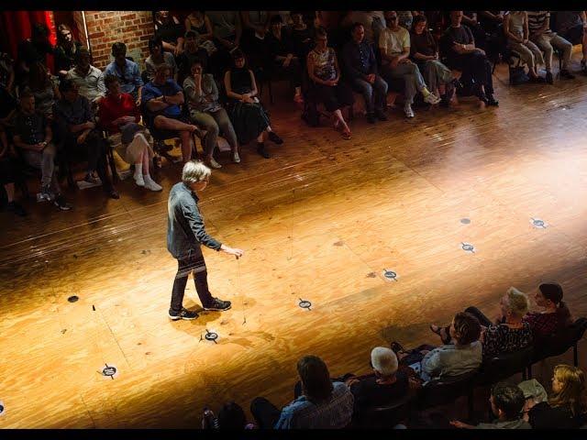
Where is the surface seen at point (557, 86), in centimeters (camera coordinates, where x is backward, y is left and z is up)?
(-938, -311, 157)

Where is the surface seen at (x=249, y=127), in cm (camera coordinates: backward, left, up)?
(-797, 44, 92)

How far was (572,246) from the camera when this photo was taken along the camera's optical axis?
21.4 ft

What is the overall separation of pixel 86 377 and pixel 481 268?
3131mm

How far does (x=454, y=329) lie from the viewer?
15.4ft

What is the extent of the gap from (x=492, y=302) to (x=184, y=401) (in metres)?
2.40

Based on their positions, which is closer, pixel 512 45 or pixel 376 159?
pixel 376 159

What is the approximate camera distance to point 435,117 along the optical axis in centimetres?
874

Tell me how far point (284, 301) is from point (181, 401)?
123cm

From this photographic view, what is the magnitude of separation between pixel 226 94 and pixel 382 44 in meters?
1.90

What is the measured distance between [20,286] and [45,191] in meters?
1.17

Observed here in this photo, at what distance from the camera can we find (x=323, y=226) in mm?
6902

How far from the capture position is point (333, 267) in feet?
21.0

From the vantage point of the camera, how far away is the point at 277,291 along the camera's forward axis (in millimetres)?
6160

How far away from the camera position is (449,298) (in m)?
6.02

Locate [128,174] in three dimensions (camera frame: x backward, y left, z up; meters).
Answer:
(-7.71, 1.60, 0.44)

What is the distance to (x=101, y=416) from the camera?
5086 mm

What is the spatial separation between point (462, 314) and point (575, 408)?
0.79m

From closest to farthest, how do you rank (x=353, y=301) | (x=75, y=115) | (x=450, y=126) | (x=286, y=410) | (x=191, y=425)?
1. (x=286, y=410)
2. (x=191, y=425)
3. (x=353, y=301)
4. (x=75, y=115)
5. (x=450, y=126)

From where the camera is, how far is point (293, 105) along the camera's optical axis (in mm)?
9102

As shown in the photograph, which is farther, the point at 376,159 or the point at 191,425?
the point at 376,159

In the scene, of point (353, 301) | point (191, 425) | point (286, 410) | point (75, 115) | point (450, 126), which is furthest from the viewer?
point (450, 126)

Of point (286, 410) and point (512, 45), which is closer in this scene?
point (286, 410)
